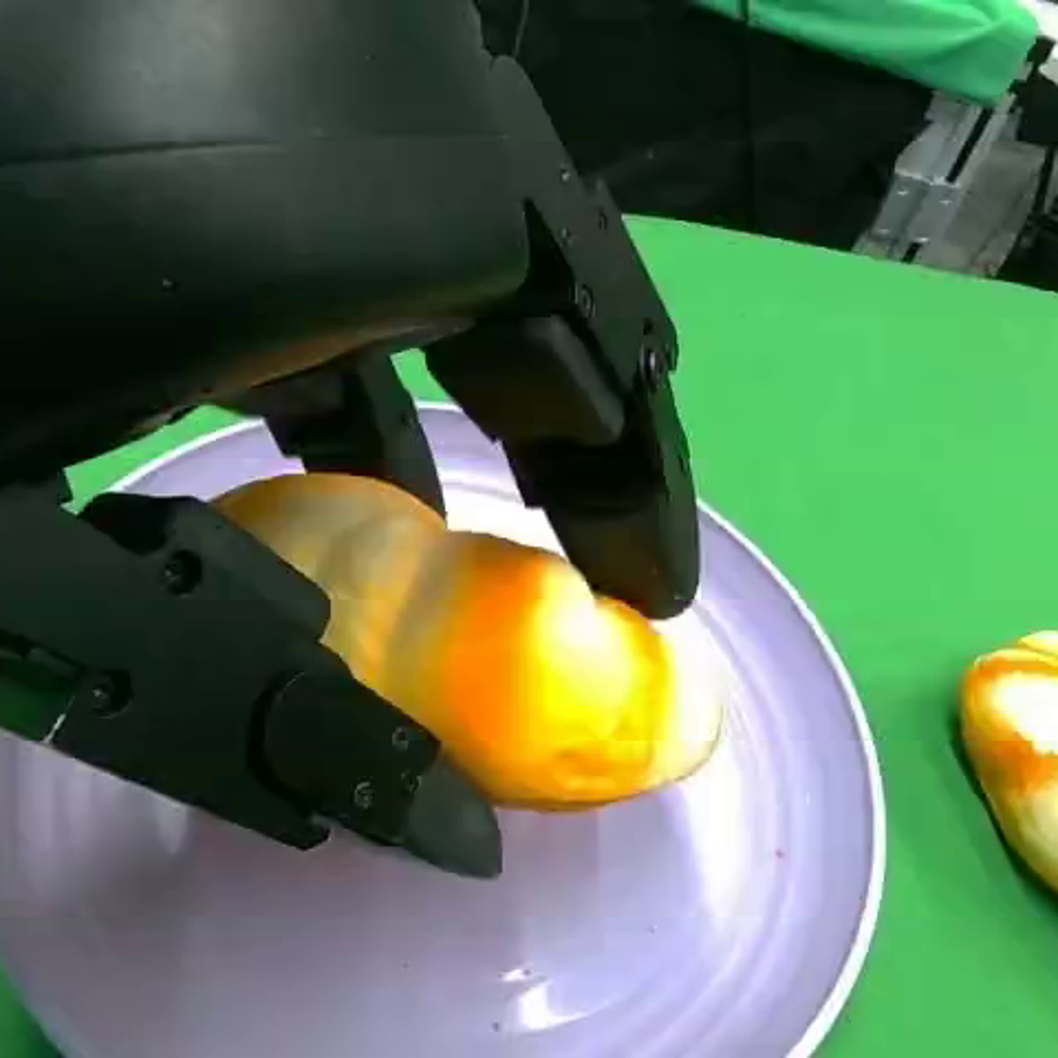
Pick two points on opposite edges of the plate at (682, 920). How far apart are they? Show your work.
Real size ≈ 17.7 cm
Opposite edges: (19, 990), (871, 748)
Size in pixels = √((871 − 19)² + (990 − 748)²) = 886 px
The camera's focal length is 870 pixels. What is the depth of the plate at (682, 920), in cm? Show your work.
Distance = focal length × real size ÷ size in pixels = 870 × 17.7 ÷ 886 = 17.4 cm
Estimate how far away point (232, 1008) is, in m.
0.155
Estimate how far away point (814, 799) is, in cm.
21.0
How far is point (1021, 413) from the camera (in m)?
0.406
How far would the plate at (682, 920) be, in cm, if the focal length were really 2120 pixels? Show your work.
Distance = focal length × real size ÷ size in pixels = 2120 × 17.7 ÷ 886 = 42.4 cm
